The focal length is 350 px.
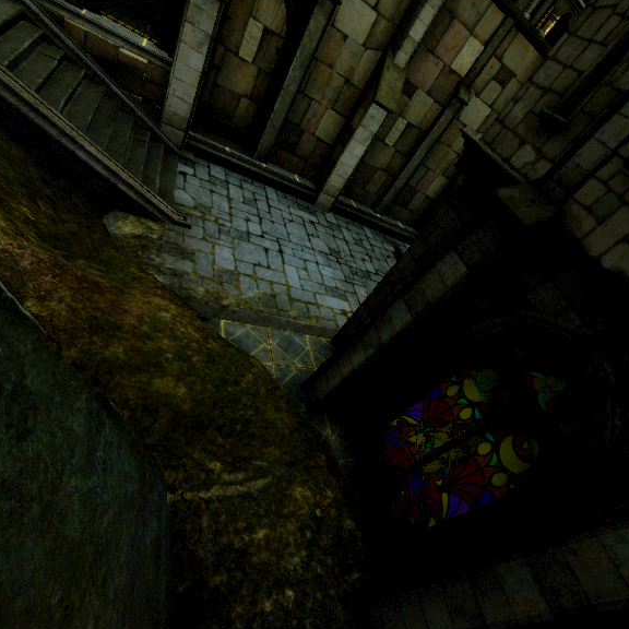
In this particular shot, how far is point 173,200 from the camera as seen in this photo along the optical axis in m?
10.1

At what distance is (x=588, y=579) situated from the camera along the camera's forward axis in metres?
2.92

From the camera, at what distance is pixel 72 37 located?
31.8ft

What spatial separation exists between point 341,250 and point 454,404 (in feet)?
22.5

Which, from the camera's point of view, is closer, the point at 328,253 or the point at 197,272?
the point at 197,272

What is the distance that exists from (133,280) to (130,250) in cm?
138

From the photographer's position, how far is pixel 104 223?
8271 millimetres

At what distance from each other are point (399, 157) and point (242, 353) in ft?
39.3

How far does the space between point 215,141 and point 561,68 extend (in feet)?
36.1

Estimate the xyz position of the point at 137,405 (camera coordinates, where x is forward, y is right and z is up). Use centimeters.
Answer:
(482, -242, -125)

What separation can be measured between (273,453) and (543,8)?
65.0 ft

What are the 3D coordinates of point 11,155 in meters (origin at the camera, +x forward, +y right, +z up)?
(6.85, -5.67, 2.96)

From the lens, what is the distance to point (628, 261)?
3.62m

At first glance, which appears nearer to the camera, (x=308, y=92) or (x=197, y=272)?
(x=197, y=272)

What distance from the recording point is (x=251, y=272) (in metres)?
9.77

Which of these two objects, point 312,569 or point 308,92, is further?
point 308,92

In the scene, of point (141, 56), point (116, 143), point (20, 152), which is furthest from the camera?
point (141, 56)

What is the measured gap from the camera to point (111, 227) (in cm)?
830

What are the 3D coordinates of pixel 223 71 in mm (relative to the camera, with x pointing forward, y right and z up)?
(11672, -2933, 7828)

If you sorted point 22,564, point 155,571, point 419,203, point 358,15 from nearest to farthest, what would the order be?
point 22,564, point 155,571, point 358,15, point 419,203

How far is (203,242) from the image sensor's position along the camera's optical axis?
9.59m

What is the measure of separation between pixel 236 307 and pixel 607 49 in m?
7.64

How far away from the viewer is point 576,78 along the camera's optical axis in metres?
4.64
